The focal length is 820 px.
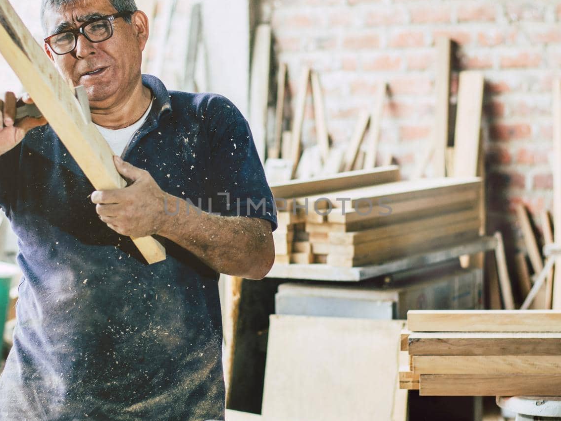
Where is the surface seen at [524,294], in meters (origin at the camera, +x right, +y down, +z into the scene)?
(1.34, 0.46, 4.49)

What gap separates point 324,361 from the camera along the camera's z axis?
10.9 ft

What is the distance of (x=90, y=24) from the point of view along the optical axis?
176cm

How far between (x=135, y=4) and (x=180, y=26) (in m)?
3.18

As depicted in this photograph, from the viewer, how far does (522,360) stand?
2128 mm

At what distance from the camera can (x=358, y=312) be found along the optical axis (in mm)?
3333

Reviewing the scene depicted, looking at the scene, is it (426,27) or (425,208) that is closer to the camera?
(425,208)

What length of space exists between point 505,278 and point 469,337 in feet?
7.88

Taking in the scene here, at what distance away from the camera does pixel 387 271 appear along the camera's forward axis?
10.9 ft

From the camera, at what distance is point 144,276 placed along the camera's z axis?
1.76 metres

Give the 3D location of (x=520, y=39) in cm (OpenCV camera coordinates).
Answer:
(128, -91, 436)

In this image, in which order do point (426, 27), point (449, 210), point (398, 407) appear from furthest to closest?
point (426, 27) → point (449, 210) → point (398, 407)

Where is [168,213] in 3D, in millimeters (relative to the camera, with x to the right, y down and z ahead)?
(-216, 6, 1564)

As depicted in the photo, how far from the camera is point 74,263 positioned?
68.9 inches

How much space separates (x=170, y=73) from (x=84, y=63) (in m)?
3.27

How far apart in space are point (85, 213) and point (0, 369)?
3.44 m

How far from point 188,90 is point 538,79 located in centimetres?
197

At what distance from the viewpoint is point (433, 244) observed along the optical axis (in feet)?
11.9

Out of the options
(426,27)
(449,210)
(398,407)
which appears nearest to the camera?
(398,407)

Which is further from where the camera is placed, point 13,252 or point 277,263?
point 13,252

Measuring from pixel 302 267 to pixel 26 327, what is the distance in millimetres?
1673

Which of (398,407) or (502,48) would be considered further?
(502,48)

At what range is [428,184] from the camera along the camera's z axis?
374 cm
